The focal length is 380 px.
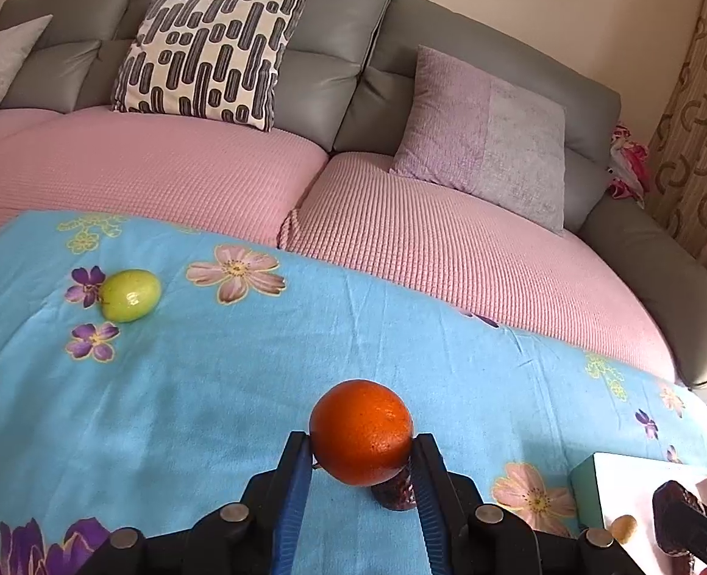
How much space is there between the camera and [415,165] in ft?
2.29

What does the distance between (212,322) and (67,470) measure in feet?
0.50

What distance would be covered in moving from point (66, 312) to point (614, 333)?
0.68m

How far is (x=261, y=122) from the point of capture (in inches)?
27.95

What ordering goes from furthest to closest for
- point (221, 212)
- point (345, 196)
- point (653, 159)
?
point (653, 159)
point (345, 196)
point (221, 212)

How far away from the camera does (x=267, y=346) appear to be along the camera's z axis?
0.27m

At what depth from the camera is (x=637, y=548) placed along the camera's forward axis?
7.44 inches

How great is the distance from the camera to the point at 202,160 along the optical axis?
0.52m

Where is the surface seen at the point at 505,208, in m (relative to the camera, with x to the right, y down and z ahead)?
(0.310, -0.171, 0.717)

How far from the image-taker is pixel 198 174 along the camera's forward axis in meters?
0.48

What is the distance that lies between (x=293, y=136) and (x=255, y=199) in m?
0.40

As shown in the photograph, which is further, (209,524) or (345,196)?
(345,196)

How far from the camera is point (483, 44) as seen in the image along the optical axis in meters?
0.81

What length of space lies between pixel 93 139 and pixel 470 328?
26.06 inches

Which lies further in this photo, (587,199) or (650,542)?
(587,199)

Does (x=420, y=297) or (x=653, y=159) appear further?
(x=653, y=159)

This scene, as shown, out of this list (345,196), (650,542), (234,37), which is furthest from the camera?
(234,37)

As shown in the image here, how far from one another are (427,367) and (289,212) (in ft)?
1.09

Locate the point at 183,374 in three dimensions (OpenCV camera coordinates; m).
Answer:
(-0.114, 0.055, 0.226)

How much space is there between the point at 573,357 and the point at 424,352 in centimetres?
21.6

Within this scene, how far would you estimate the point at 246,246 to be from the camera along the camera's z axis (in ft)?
1.17

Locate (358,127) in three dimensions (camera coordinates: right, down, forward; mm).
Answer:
(10, -393, 860)

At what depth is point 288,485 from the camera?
78 mm
